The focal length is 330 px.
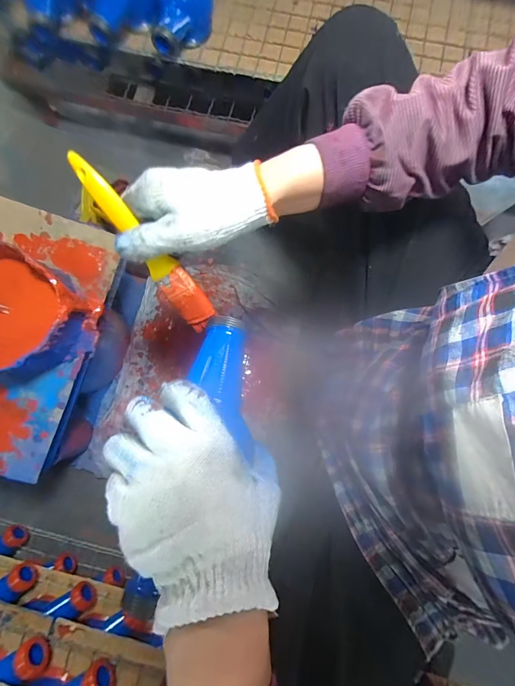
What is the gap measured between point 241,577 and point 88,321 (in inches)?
16.64

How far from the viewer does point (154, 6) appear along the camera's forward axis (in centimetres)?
54.5

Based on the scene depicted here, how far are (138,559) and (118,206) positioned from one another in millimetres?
256

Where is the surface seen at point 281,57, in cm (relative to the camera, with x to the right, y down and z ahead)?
(4.2, -50.0, 57.9)

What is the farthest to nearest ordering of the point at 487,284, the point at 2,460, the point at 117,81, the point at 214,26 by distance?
the point at 117,81, the point at 214,26, the point at 2,460, the point at 487,284

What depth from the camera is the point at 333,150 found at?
25.6 cm

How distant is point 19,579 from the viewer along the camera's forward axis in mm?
517

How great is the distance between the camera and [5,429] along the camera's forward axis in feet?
1.52

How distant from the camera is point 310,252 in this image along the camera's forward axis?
0.73m

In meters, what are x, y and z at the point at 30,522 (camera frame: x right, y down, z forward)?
(-0.463, 0.366, 0.674)

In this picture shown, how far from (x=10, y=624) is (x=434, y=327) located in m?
0.67

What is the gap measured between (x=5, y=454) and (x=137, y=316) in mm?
338

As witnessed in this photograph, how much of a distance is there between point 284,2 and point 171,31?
22.7 cm

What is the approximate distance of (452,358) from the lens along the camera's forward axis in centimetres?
21.9

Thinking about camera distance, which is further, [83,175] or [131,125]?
[131,125]

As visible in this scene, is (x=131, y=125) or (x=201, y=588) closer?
(x=201, y=588)

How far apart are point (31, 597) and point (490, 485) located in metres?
0.74

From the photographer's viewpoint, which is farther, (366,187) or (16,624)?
(16,624)

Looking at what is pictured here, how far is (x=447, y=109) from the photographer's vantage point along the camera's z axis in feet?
0.79

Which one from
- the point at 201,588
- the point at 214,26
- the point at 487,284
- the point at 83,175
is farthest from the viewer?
the point at 214,26

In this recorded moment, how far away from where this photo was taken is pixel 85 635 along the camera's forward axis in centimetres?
47.5

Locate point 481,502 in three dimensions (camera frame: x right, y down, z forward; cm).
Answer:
(11.5, 8.2, 17.0)

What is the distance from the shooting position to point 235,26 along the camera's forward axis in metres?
0.59
